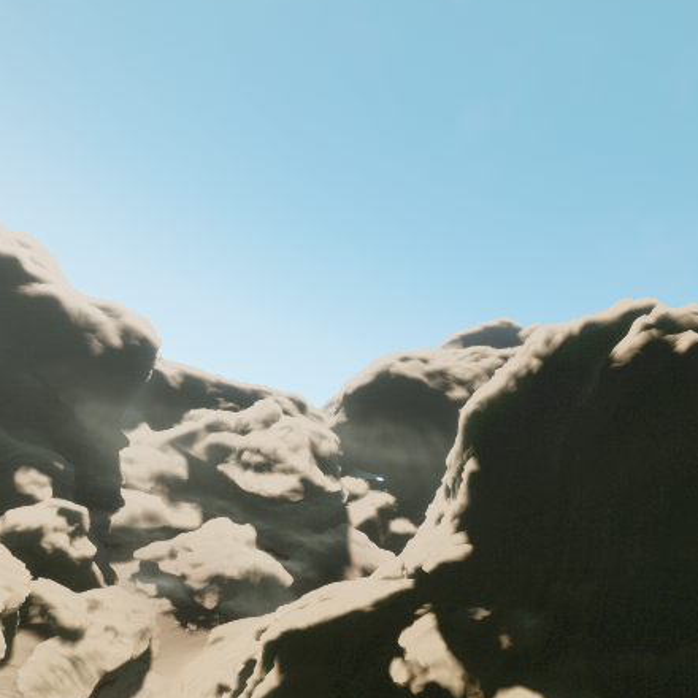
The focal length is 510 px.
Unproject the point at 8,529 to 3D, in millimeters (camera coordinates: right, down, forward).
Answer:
(-31607, 17303, 49847)

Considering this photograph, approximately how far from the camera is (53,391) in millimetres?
72215

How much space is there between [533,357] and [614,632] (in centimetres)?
1801

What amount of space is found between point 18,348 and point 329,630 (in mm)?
62188

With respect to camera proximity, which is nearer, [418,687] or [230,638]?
[418,687]

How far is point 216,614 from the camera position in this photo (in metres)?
59.3

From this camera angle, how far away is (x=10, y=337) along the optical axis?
7197 centimetres

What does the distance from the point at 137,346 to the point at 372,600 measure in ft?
211

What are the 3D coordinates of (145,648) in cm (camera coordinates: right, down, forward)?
(-1934, 2888, 4797)

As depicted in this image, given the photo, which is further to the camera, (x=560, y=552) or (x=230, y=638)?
(x=230, y=638)

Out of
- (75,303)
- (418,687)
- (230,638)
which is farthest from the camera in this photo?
(75,303)

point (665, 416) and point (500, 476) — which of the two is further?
point (500, 476)

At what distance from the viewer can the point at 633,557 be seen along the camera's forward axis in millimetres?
30637

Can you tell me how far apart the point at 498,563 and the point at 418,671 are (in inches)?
341

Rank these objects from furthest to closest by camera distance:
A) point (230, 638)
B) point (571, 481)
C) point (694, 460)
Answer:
point (230, 638)
point (571, 481)
point (694, 460)

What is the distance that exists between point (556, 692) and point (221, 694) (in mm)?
27839

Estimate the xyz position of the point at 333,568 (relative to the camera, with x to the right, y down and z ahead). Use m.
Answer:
(-2.15, 34.81, 76.92)

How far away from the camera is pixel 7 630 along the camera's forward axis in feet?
130

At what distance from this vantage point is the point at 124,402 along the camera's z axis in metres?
81.8

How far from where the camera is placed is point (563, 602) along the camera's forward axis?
2878 centimetres

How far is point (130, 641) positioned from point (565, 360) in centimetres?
4559

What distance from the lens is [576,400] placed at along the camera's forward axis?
3267 cm

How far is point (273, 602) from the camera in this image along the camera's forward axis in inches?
2623
